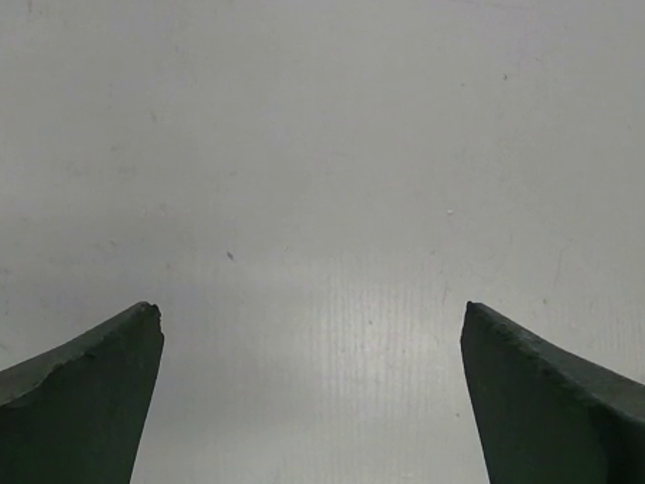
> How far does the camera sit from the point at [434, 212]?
34.3 centimeters
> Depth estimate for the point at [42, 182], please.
30.8 centimeters
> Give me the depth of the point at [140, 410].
13.1 centimeters
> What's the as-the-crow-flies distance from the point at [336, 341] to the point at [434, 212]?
9.9 centimeters
